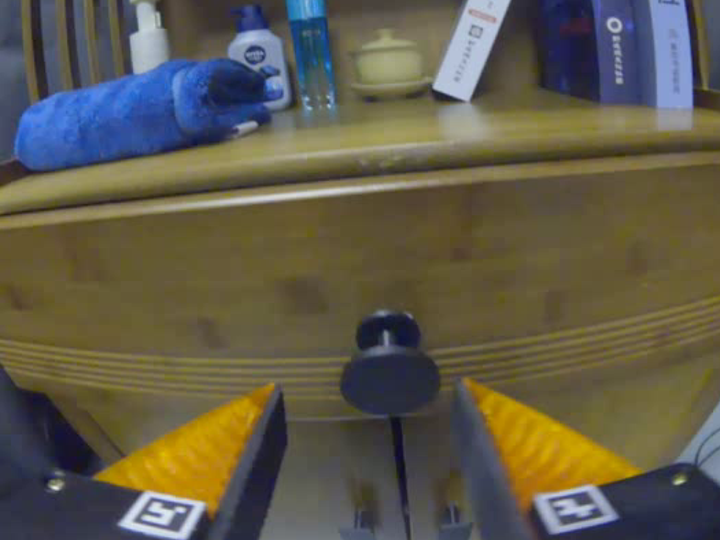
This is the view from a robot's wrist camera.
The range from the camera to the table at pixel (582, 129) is 19.0 centimetres.
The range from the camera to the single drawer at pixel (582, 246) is 18.7 centimetres.
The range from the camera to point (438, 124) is 23.9 centimetres.
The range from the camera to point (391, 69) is 38.8 centimetres.
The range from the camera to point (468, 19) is 30.6 centimetres.
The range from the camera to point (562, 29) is 32.3 centimetres.
